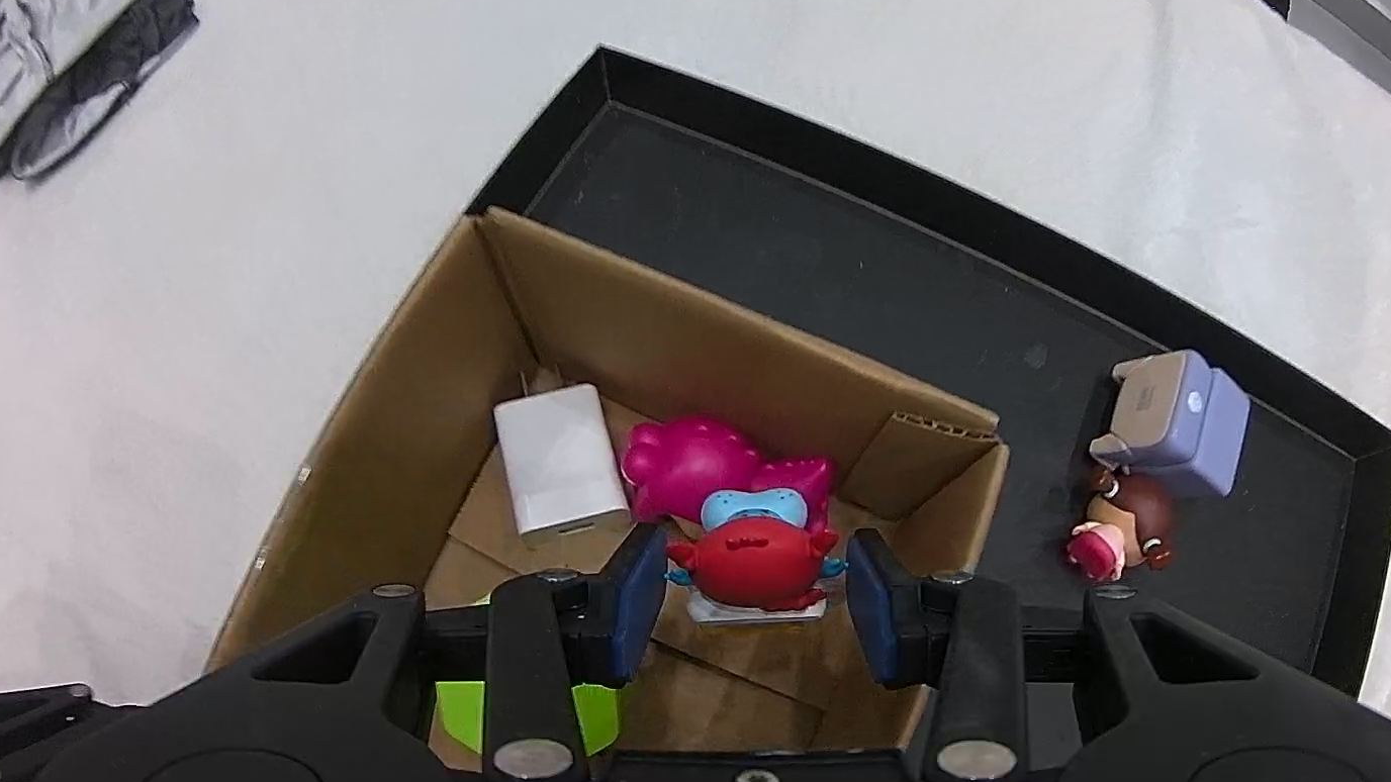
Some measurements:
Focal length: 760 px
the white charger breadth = 1.4 inches
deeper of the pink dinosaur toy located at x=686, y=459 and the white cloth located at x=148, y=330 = The white cloth
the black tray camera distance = 12.2 inches
